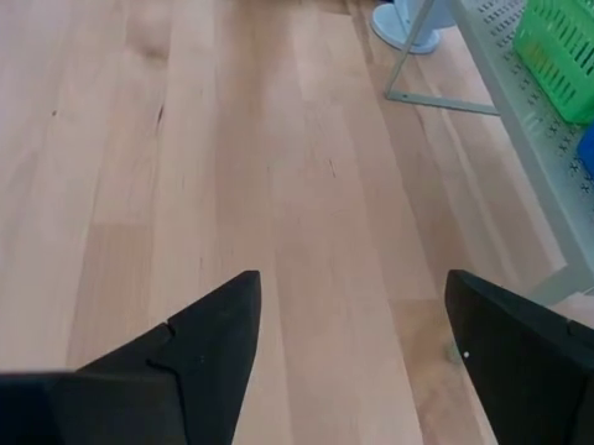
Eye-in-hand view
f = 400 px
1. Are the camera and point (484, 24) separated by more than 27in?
no
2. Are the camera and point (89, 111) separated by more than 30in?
no
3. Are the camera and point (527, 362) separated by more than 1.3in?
yes
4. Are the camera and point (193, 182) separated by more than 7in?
yes
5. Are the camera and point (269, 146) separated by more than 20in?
no
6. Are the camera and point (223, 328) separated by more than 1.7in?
yes
